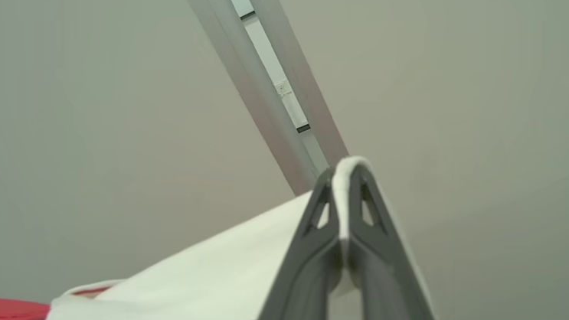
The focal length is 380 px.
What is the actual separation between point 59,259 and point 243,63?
395 millimetres

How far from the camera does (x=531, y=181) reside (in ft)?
1.31

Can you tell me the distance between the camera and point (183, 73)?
0.44 meters

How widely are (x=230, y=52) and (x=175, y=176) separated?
6.76 inches

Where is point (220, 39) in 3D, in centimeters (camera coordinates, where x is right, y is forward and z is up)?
(-6.9, 41.9, 13.2)

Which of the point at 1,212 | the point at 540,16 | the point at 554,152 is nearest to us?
the point at 540,16

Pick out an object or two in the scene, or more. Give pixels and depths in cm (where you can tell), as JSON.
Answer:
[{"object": "aluminium rail", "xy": [240, 50], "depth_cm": 42.0}, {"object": "white panel", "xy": [171, 311]}]

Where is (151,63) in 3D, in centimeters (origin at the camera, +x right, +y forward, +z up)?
(-14.9, 44.0, 10.8)

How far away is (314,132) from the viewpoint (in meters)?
0.44

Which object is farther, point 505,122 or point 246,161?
point 246,161

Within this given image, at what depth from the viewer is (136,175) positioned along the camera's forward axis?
49.8cm

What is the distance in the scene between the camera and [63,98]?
0.47m

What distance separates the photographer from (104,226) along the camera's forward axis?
53.5 cm

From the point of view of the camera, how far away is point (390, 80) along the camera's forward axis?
0.40 metres

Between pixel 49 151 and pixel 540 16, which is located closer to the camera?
pixel 540 16

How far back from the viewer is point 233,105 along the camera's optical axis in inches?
17.42

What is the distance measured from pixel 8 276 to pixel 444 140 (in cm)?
64.3

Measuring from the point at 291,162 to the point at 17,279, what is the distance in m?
0.46
